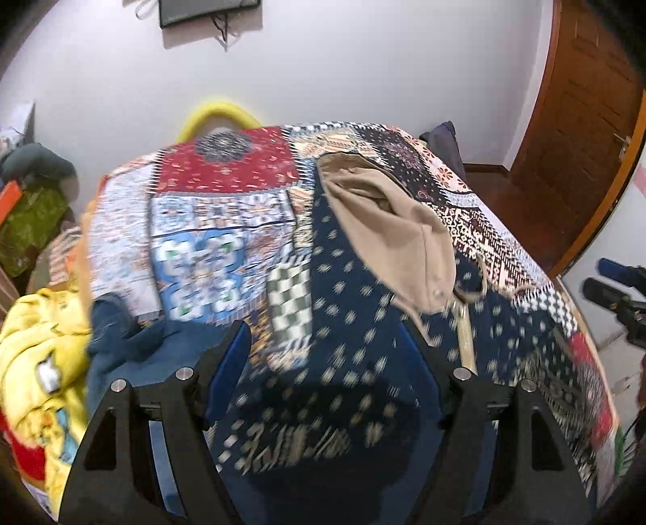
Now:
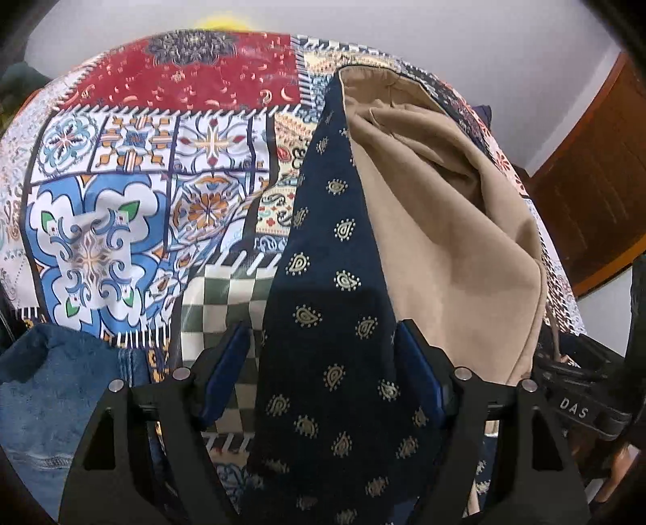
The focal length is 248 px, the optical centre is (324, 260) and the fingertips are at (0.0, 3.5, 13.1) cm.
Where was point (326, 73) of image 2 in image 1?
[311, 155]
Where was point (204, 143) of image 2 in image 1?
[256, 210]
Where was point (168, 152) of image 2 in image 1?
[238, 217]
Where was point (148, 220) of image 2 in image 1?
[235, 252]
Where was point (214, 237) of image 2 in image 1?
[274, 255]
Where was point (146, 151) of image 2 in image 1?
[226, 217]
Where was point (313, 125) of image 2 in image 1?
[311, 192]
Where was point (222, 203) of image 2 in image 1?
[273, 240]
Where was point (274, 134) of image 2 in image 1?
[291, 200]
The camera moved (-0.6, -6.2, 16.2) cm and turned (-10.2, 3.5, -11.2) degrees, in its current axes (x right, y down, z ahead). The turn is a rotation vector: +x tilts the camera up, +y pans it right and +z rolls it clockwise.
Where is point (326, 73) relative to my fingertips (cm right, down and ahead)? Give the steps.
Same point in image 1: (311, 155)
Lens distortion: too large to triangulate
Depth by eye ≈ 20.6 cm
Right of the camera ≈ 0.3 cm
Down from the camera ≈ -19.6 cm
From the fingertips = (right, down, depth) − fingertips = (0.3, -19.6, 20.6) − (0.0, 3.5, 13.1) = (0.3, -23.1, 7.5) cm
Between the fingers? no
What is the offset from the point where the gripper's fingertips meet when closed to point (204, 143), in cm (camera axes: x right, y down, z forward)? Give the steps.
Same point in image 1: (256, 210)
Lens distortion: too large to triangulate
Depth by eye ≈ 15.9 cm
Right of the camera ≈ -9.2 cm
Down from the camera ≈ -8.9 cm
From the fingertips = (right, down, depth) − fingertips = (-9.2, -8.9, 15.9) − (0.0, 3.5, 13.1) = (-9.2, -12.4, 2.8) cm
Between the fingers? no
